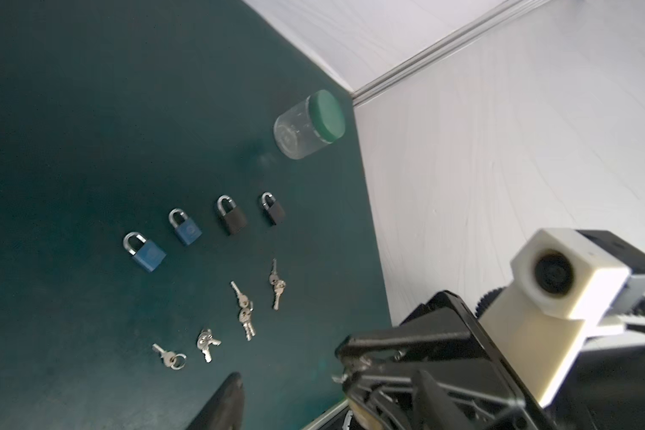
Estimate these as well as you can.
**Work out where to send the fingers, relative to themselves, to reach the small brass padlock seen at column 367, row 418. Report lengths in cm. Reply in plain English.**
To get to the small brass padlock seen at column 367, row 418: 2.1 cm right, 5.3 cm down and 2.4 cm forward.

